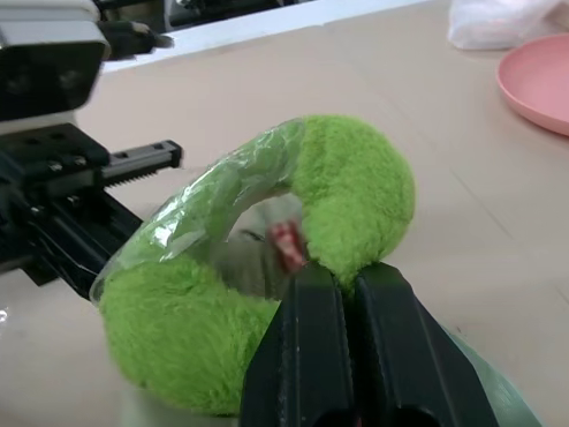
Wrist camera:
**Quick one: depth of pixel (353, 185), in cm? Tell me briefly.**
The camera sees pixel (353, 185) at a depth of 9.9 cm.

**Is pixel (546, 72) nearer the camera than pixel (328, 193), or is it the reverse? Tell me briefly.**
Depth-wise, of pixel (546, 72) and pixel (328, 193), the nearer is pixel (328, 193).

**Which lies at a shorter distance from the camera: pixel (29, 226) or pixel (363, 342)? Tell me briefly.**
Of pixel (29, 226) and pixel (363, 342), the camera is closer to pixel (363, 342).

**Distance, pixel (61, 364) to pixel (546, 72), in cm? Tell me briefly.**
The straight-line distance between pixel (61, 364) and pixel (546, 72) is 51.6 cm.

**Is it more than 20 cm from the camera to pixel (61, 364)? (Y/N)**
Y

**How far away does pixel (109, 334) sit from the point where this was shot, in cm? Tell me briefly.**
Measured from the camera, pixel (109, 334) is 9.5 cm away.

